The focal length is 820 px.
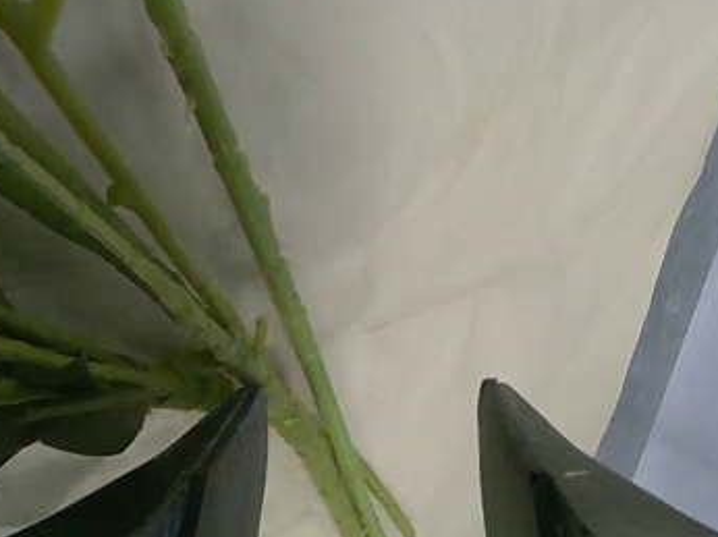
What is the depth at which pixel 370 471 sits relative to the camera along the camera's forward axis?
23.5cm

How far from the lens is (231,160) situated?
0.134 metres

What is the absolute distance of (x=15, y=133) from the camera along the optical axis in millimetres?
94

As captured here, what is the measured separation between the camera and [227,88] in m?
0.129

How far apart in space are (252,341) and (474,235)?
0.079 meters

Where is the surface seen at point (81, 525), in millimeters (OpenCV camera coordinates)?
(-30, 28, 86)

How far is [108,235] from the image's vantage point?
0.351 feet

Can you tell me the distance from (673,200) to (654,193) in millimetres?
29

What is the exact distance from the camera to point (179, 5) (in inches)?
4.46

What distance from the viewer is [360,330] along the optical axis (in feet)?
0.641

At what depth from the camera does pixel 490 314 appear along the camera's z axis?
0.254 metres

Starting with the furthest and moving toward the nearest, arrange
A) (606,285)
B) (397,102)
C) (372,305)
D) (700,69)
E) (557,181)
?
(606,285) → (700,69) → (557,181) → (372,305) → (397,102)

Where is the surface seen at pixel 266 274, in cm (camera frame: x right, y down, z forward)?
(-1.7, 0.1, 15.5)

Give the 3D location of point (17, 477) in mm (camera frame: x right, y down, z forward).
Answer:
(-54, 33, 129)

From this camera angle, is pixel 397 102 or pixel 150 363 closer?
pixel 150 363

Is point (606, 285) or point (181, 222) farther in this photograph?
point (606, 285)

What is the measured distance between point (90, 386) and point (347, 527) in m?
0.143

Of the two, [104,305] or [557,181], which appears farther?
[557,181]

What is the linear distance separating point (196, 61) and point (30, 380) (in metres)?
0.051

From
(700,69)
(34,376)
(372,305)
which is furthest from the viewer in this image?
(700,69)

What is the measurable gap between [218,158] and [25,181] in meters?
0.043

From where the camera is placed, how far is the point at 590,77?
21.6 centimetres
